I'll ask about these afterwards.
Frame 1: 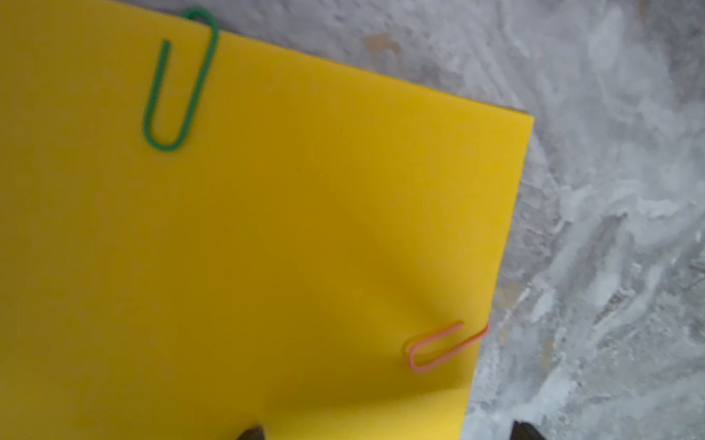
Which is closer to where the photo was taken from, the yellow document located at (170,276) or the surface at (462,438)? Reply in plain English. the yellow document located at (170,276)
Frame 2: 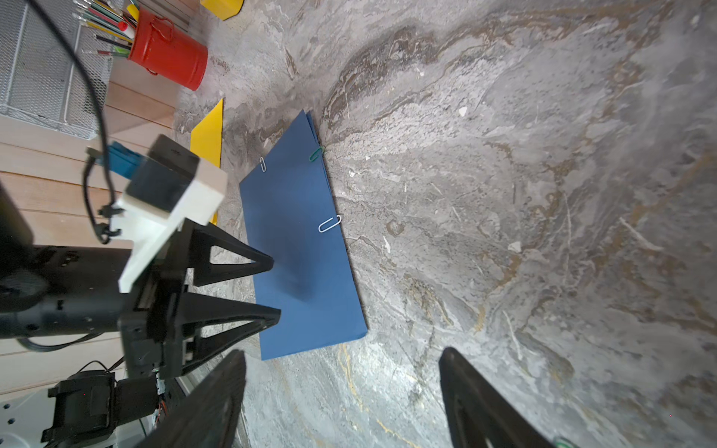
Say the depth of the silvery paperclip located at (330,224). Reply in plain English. About 235mm from the camera.
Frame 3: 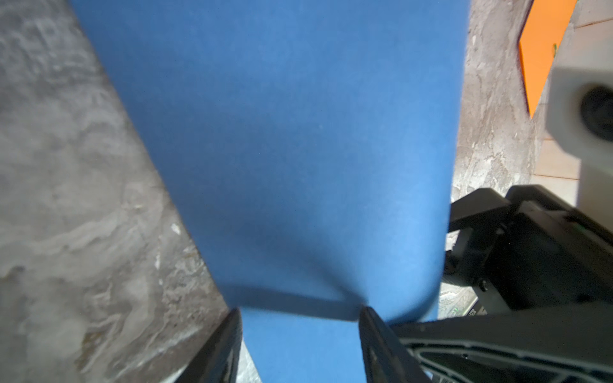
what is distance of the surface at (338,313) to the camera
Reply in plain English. The depth is 100mm.
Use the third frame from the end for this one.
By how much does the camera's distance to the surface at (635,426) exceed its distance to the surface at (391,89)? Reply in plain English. Something like 37mm.
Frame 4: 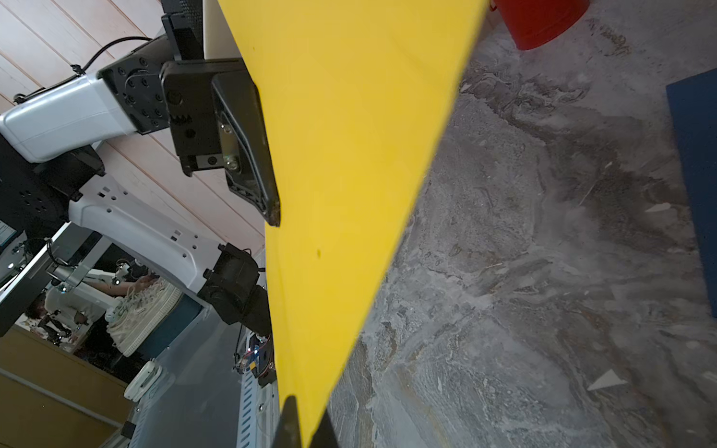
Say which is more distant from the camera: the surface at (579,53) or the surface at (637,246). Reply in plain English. I'd go with the surface at (579,53).
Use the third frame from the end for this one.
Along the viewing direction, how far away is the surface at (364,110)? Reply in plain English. The surface at (364,110) sits about 226mm away.
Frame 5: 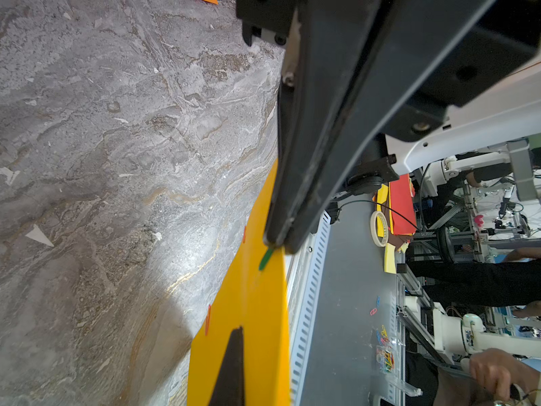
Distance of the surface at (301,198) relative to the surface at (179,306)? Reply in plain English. Roughly 209mm.
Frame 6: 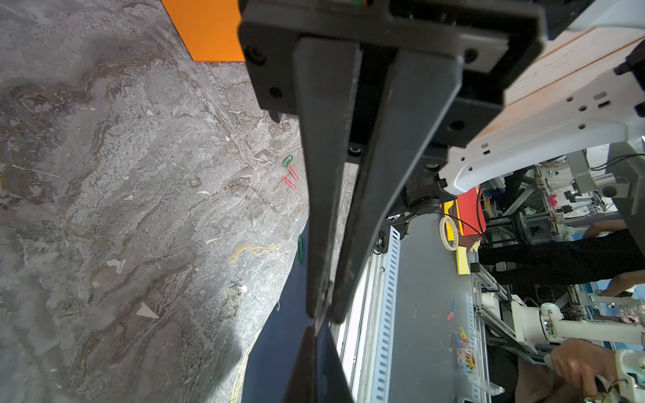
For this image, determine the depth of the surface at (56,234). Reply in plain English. About 185mm from the camera.
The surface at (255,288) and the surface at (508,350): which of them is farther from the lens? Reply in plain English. My answer is the surface at (508,350).
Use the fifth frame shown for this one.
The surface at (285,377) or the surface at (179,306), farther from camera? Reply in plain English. That's the surface at (179,306).
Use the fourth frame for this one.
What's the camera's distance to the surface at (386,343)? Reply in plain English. I'd estimate 360mm.
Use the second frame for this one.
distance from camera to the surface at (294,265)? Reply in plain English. 263mm.
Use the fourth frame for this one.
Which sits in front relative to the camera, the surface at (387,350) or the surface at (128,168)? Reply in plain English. The surface at (387,350) is nearer the lens.
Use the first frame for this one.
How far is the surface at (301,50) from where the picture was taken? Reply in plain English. The depth is 82mm.
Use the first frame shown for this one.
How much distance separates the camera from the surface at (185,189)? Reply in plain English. 79mm from the camera.
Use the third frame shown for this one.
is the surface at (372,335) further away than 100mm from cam no
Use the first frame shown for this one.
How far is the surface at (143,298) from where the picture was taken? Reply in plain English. That's 81mm.
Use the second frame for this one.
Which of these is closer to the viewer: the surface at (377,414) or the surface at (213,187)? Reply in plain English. Pretty sure it's the surface at (213,187).
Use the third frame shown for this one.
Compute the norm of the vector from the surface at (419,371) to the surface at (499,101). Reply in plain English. Looks like 268mm.
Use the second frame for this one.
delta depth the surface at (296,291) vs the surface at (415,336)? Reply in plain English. Just about 86mm.
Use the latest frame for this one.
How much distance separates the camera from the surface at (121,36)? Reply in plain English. About 252mm from the camera.
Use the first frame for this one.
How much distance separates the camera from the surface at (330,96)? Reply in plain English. Estimated at 81mm.
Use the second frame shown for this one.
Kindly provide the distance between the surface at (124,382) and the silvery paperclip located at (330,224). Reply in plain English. I'd say 452mm.
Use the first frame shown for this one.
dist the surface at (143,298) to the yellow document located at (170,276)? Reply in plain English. Around 7mm.
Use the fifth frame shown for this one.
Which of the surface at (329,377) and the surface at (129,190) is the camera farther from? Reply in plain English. The surface at (329,377), I'd say.
